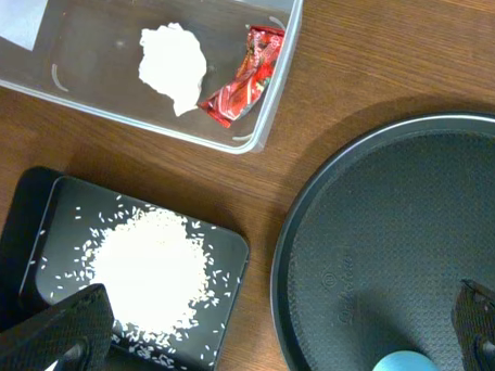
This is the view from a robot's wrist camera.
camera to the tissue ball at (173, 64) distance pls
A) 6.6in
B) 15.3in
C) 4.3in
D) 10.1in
B
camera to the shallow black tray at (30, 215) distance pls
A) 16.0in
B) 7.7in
A
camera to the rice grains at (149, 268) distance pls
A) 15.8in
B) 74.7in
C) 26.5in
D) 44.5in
A
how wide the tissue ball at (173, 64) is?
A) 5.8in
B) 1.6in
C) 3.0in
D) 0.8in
C
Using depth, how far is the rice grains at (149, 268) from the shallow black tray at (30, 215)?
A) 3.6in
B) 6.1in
B
